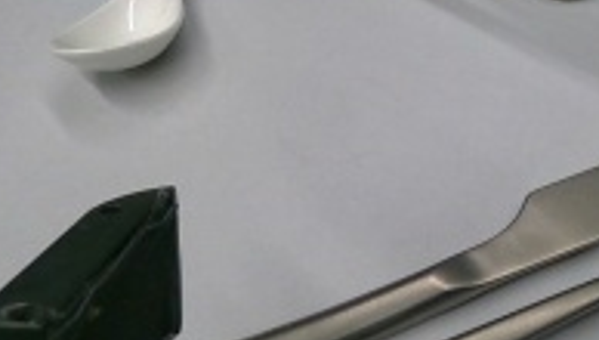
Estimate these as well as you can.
For this photo, is pixel x=242, y=134 or the knife @ x=446, y=282 closer to the camera?
the knife @ x=446, y=282
For this photo, is pixel x=47, y=233 or pixel x=109, y=233 closer to the camera?
pixel x=109, y=233
Who's closer to the camera, pixel x=171, y=85 or pixel x=588, y=88?
pixel x=588, y=88
What is the distance between pixel x=325, y=103 and the knife @ x=446, y=282, measured point to point in cm?
approximately 8.0 centimeters
